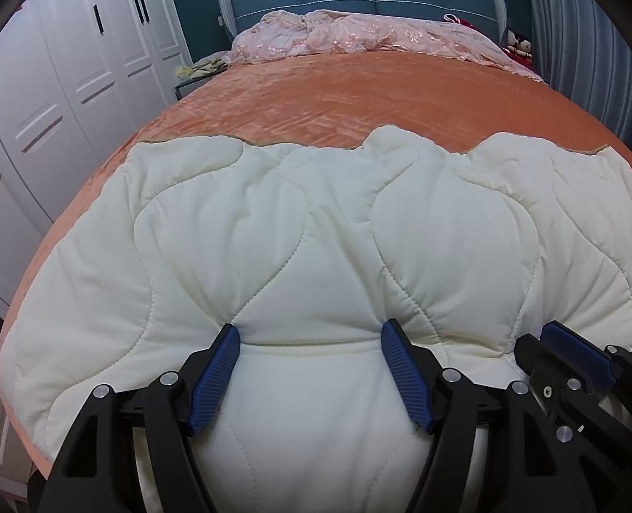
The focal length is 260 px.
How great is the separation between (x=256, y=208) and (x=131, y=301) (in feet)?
0.263

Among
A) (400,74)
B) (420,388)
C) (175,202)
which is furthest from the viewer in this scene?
(400,74)

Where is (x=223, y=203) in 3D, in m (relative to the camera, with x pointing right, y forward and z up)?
(-0.048, 0.126, 0.028)

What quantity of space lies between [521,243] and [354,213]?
86 mm

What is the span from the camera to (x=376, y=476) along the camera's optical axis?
0.198 feet

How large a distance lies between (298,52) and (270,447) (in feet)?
4.432

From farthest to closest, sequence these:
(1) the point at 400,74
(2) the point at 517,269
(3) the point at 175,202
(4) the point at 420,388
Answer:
(1) the point at 400,74 > (3) the point at 175,202 > (2) the point at 517,269 > (4) the point at 420,388

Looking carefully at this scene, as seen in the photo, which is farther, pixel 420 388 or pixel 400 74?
pixel 400 74

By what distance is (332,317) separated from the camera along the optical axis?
107mm

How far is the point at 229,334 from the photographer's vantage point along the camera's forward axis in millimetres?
98

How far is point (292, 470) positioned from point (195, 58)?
7.373 feet

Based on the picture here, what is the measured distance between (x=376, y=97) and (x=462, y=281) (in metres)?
0.422

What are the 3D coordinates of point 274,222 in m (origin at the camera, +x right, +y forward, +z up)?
(-0.020, 0.119, 0.016)

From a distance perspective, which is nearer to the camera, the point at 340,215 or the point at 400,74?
the point at 340,215

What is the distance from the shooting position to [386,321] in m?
0.107

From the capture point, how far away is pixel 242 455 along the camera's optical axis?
66 mm

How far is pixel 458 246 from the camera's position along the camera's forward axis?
10.2 centimetres

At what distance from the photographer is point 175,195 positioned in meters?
0.131

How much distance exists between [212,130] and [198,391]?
45.1cm

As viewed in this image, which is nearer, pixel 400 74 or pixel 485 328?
pixel 485 328

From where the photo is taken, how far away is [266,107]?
42.6 centimetres

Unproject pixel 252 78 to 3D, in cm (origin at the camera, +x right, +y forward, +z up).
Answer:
(-20.5, 68.6, 59.6)

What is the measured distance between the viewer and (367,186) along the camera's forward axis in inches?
4.80
